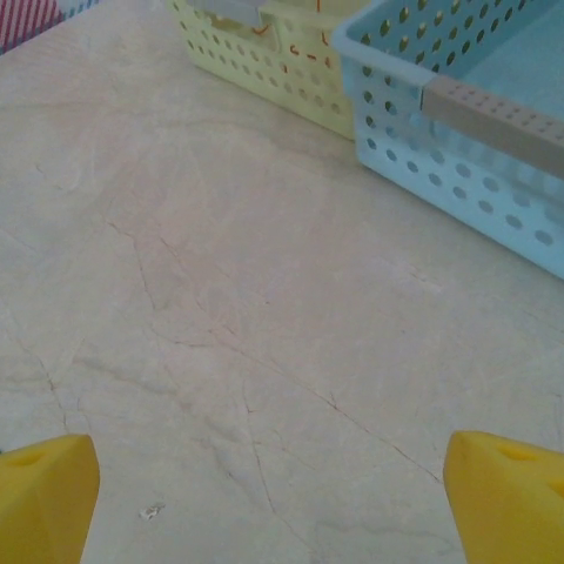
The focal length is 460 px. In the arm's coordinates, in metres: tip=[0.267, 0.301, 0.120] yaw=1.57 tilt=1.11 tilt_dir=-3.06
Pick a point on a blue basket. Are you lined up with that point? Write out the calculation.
Blue basket: pixel (498, 108)
Where the gripper would land, going straight down: (318, 538)
Offset right in the picture ≈ 0.086 m
Offset up in the picture ≈ 0.126 m
Picture right, in the arm's axes = (cos(yaw), sin(yaw)) = (cos(1.57), sin(1.57)) = (0.001, 1.000)
Picture up, in the arm's axes = (-sin(yaw), cos(yaw)) = (-1.000, 0.001)
Move = offset right * picture right + offset up * picture up = 0.086 * (0.001, 1.000) + 0.126 * (-1.000, 0.001) = (-0.126, 0.086) m
Target = tip + move = (0.267, 0.301) + (-0.126, 0.086) = (0.141, 0.387) m
Distance to move = sqrt((-0.126)^2 + 0.086^2) = 0.153 m
Lined up (within 0.02 m)? 0.153 >= 0.02, so no
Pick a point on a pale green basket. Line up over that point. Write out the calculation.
Pale green basket: pixel (284, 61)
Where the gripper would land, going straight down: (318, 538)
Offset right in the picture ≈ 0.004 m
Offset up in the picture ≈ 0.256 m
Picture right, in the arm's axes = (cos(yaw), sin(yaw)) = (cos(1.57), sin(1.57)) = (0.001, 1.000)
Picture up, in the arm's axes = (-sin(yaw), cos(yaw)) = (-1.000, 0.001)
Move = offset right * picture right + offset up * picture up = 0.004 * (0.001, 1.000) + 0.256 * (-1.000, 0.001) = (-0.256, 0.004) m
Target = tip + move = (0.267, 0.301) + (-0.256, 0.004) = (0.011, 0.305) m
Distance to move = sqrt((-0.256)^2 + 0.004^2) = 0.256 m
Already lined up (within 0.02 m)? 0.256 >= 0.02, so no
